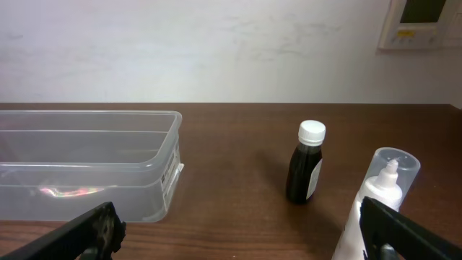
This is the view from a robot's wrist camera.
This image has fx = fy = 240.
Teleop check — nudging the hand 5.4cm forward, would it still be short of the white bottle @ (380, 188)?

Yes.

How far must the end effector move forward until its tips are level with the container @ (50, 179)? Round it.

14cm.

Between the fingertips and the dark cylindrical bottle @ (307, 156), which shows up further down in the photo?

The fingertips.

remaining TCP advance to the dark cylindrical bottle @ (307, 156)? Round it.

18cm.

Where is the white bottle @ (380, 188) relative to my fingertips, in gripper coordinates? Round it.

Right: 11cm, down: 4cm, forward: 7cm.

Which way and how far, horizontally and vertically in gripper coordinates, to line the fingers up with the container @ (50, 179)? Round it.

Left: 20cm, down: 9cm.

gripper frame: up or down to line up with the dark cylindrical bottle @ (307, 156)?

Down.

